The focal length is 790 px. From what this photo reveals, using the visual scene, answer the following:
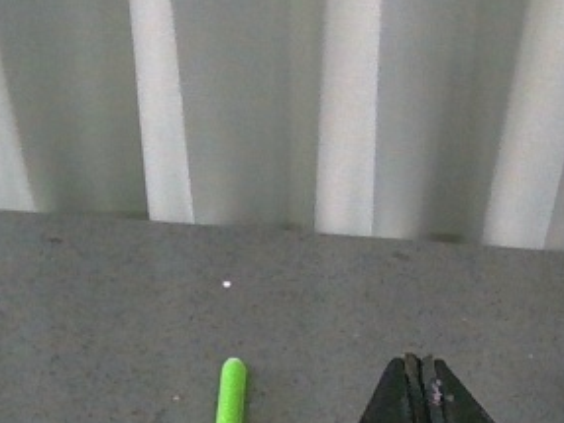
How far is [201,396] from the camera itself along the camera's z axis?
493mm

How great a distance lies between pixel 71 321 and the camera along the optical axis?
0.561m

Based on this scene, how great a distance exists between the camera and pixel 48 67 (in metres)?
0.651

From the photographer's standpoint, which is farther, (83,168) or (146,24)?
(83,168)

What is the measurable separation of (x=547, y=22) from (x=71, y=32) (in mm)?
369

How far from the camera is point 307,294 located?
0.589 meters

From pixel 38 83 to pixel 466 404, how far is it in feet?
2.030

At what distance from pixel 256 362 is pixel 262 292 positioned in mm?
80

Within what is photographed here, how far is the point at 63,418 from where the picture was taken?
0.480 metres

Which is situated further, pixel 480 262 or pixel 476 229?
pixel 476 229

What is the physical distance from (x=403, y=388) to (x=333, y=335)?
46.1cm

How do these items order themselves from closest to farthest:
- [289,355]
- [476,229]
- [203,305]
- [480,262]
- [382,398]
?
[382,398] → [289,355] → [203,305] → [480,262] → [476,229]

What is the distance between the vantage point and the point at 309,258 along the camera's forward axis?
630mm

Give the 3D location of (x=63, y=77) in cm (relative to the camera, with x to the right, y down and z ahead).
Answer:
(-17.9, -11.0, 66.0)

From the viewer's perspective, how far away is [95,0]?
62.5cm

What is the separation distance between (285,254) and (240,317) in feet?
0.295

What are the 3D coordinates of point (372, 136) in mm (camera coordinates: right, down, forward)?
(69, -57, 594)

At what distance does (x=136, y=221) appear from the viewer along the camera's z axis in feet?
2.246

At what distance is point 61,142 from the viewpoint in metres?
0.690

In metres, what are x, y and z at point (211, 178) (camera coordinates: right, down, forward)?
(-0.058, -0.028, 0.659)

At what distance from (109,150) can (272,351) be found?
26.7 centimetres

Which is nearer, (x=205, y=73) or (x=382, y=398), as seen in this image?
(x=382, y=398)

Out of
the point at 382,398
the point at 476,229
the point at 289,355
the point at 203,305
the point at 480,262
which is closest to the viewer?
the point at 382,398
